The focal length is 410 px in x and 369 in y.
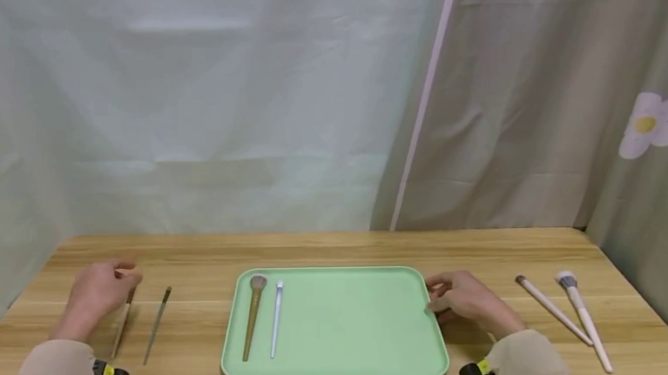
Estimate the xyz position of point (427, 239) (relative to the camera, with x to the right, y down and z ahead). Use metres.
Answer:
(0.175, 0.110, 0.773)

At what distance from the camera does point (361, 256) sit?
2.358 ft

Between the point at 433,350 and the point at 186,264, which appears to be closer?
the point at 433,350

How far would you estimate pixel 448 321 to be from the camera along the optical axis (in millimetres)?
599

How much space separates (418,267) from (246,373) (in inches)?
13.24

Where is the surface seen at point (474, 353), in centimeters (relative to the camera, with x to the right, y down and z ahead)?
(19.1, 25.1, 55.1)

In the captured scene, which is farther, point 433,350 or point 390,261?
point 390,261

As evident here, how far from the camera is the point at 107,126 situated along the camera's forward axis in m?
0.64

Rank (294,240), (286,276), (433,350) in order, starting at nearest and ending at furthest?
(433,350) → (286,276) → (294,240)

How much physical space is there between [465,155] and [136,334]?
60.6 centimetres

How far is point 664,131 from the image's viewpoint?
0.66m

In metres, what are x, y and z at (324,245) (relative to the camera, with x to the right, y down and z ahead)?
(-0.018, 0.120, 0.746)

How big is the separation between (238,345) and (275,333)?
55 millimetres

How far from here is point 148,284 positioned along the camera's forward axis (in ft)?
2.16

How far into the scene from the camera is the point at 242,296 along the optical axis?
24.64 inches

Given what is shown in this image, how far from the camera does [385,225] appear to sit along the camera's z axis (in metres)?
0.79

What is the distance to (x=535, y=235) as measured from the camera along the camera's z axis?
798mm

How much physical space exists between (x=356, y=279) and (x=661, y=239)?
18.45 inches

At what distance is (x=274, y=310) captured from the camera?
607mm

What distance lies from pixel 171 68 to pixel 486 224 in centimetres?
64.9

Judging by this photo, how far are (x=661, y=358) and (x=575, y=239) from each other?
280 mm

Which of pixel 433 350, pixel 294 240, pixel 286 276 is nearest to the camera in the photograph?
pixel 433 350
